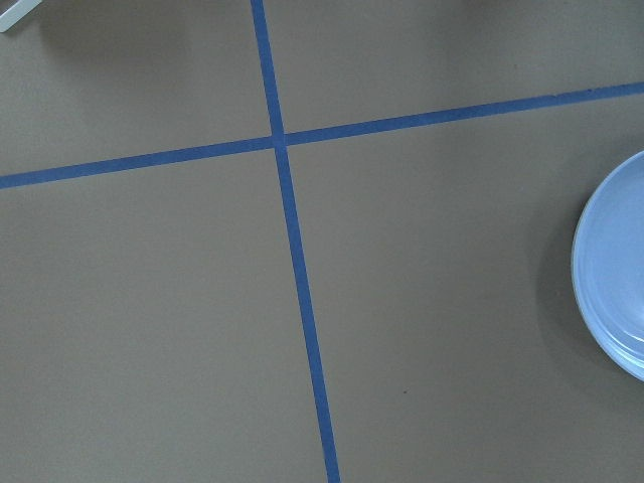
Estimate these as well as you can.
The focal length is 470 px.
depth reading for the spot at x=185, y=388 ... 36.6 cm
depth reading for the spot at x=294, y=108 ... 37.6 cm
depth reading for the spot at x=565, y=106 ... 38.9 cm
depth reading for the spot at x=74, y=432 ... 36.0 cm
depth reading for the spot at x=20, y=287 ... 36.0 cm
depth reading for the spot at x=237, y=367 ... 36.9 cm
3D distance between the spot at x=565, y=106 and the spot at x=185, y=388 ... 38.5 cm
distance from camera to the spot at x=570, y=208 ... 38.8 cm
